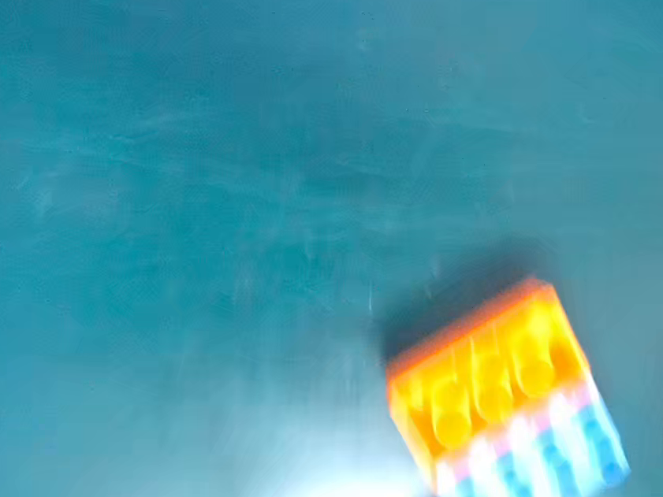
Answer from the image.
- Depth reading at pixel x=90, y=19?
- About 18.7 centimeters
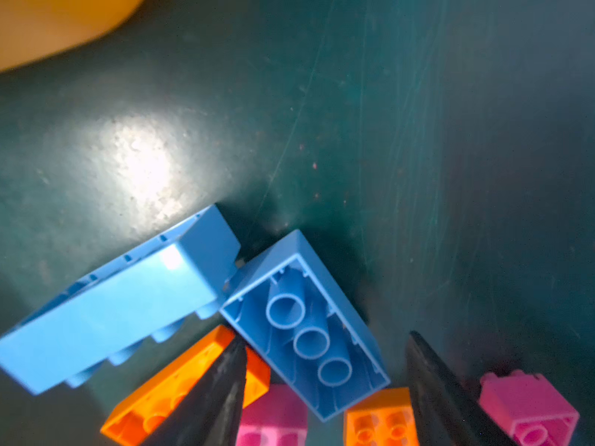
- Depth reading at pixel x=330, y=168?
- About 9.4 centimeters
